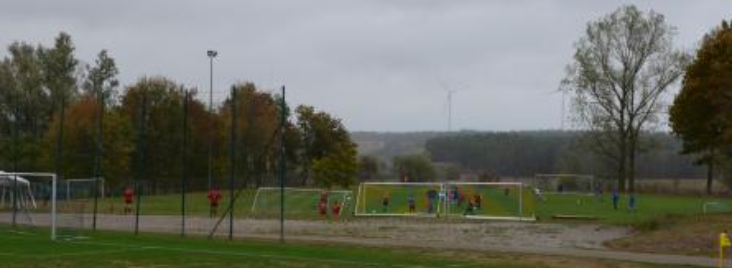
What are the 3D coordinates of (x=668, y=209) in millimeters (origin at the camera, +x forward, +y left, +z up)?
(61826, -18263, -4571)

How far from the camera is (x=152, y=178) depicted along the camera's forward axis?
80572 millimetres

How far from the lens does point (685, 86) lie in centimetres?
4378

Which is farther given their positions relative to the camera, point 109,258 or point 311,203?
point 311,203

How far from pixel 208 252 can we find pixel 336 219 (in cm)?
1913

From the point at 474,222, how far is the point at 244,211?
14.8m

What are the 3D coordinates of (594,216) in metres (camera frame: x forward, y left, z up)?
(52.66, -11.72, -4.22)

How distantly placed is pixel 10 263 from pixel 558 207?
42.5 meters

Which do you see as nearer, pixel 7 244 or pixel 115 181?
pixel 7 244

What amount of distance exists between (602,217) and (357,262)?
26033mm

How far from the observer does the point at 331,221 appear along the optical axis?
46798 mm

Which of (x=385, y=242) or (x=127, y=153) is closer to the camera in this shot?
(x=385, y=242)

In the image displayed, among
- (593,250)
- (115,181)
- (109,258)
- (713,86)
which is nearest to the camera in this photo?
(109,258)

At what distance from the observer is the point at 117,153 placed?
243 ft

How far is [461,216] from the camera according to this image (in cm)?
5037

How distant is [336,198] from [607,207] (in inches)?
697

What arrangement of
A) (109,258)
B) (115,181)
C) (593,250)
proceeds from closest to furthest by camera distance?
(109,258), (593,250), (115,181)

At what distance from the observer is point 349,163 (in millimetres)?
76831

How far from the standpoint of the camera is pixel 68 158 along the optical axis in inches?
2654

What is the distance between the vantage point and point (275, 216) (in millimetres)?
50897

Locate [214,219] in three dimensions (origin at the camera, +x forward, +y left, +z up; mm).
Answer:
(47626, 6894, -3901)

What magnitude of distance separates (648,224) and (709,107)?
791cm

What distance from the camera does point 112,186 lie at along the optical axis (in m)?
73.2
